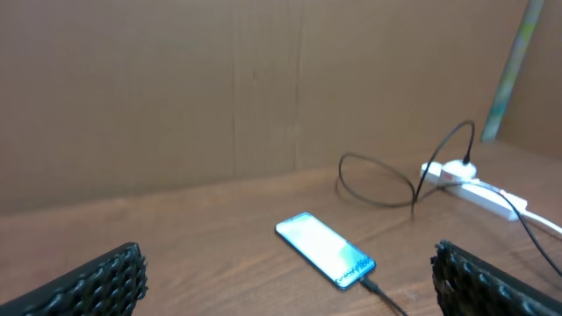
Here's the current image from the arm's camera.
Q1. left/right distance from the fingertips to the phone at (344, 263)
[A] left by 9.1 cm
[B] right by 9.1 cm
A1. [B] right by 9.1 cm

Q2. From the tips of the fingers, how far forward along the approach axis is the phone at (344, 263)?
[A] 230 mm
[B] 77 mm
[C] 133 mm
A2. [A] 230 mm

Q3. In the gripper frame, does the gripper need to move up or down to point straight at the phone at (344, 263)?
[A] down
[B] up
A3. [A] down

